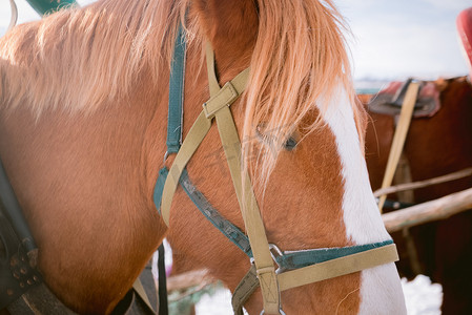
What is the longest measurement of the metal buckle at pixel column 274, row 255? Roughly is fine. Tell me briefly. 0.04m, roughly.
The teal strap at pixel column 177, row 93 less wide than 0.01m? No
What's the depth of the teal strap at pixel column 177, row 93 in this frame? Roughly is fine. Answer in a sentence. It's 0.90m away.
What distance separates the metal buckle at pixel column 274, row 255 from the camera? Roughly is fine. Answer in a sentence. It's about 0.86m away.
